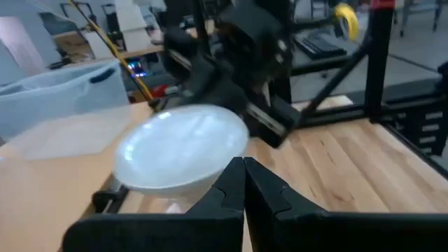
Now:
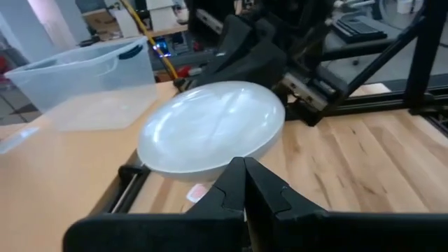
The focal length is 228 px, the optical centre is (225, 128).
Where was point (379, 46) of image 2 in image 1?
[340, 62]
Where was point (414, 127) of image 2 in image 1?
[375, 135]
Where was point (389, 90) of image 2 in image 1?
[351, 102]
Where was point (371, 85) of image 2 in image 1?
[335, 96]
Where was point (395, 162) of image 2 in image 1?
[360, 170]
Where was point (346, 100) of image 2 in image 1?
[314, 113]
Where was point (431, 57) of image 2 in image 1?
[382, 71]
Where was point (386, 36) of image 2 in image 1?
[345, 52]
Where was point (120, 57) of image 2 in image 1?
[91, 80]
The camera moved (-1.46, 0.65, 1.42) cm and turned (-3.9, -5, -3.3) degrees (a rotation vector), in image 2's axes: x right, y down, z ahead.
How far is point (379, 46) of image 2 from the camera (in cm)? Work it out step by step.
Match in image 1: (340, 62)
Lens distortion: small
Corrected for the turn = (340, 62) rotated by (3.9, 5, 3.3) degrees = (374, 49)
Parallax in x = 374 - 379 = -5 px, too small to triangulate
Depth ~ 97.2 cm
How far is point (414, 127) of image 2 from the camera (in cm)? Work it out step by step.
Match in image 1: (375, 135)
Lens distortion: small
Corrected for the turn = (375, 135) rotated by (3.9, 5, 3.3) degrees = (405, 129)
Parallax in x = 405 - 414 = -9 px, too small to triangulate
Depth ~ 56.1 cm
